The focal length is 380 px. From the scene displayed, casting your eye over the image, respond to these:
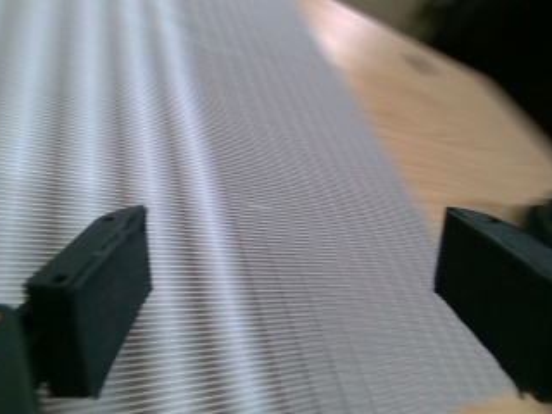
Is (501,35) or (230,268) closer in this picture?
(230,268)

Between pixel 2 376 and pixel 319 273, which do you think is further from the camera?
pixel 319 273

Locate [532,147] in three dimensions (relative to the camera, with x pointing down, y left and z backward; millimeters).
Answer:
(-92, -393, -588)

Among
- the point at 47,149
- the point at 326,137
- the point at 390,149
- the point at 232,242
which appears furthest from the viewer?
the point at 390,149

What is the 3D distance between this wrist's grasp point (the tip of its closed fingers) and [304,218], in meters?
0.087

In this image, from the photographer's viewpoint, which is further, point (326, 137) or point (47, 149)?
point (326, 137)

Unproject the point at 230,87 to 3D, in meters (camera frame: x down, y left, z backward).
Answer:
(-0.077, 0.030, -0.241)

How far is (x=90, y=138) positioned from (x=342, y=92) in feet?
0.855

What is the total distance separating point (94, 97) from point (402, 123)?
0.313m

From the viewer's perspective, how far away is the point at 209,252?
0.486ft

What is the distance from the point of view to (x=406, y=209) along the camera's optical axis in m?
0.284

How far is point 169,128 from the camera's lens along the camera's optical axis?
181 millimetres

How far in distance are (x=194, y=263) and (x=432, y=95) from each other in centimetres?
46.1

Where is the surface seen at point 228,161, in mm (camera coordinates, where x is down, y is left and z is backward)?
(-24, 25, -192)

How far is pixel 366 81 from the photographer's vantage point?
0.406 metres

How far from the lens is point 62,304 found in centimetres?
6.1

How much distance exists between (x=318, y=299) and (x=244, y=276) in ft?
0.126

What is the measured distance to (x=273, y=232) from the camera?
17.9 centimetres

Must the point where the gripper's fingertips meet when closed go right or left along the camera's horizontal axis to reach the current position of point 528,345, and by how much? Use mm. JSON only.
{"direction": "right", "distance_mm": 44}

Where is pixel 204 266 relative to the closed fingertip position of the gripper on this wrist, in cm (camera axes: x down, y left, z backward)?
(1.5, 3.2, -2.9)

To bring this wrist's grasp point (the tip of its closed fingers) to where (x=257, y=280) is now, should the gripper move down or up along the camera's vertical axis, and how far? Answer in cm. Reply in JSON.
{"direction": "down", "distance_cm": 2.3}

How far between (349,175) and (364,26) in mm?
372

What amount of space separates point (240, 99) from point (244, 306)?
0.145m

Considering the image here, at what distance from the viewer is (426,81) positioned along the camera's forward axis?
1.728 feet

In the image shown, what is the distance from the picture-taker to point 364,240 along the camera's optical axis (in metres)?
0.222

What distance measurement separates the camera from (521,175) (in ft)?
1.599

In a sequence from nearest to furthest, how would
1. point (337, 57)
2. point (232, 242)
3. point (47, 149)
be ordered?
1. point (47, 149)
2. point (232, 242)
3. point (337, 57)
